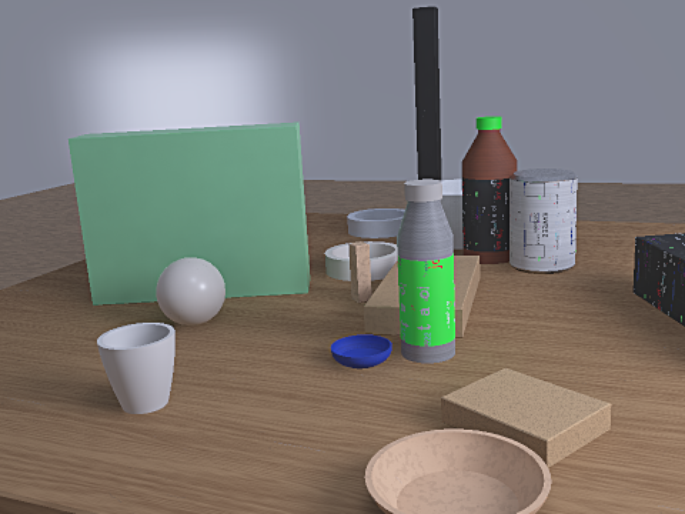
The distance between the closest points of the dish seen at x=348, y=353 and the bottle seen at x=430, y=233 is 0.4 inches.
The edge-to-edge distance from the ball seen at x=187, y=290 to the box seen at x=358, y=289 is 5.2 inches.
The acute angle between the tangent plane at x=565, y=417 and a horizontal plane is 0 deg.
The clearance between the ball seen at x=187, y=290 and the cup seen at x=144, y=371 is 4.7 inches.
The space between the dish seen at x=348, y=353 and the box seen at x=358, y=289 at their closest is 5.1 inches.
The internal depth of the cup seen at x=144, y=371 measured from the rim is 2.1 inches.
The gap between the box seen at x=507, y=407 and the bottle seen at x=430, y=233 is 2.9 inches.
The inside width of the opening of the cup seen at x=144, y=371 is 1.9 inches.
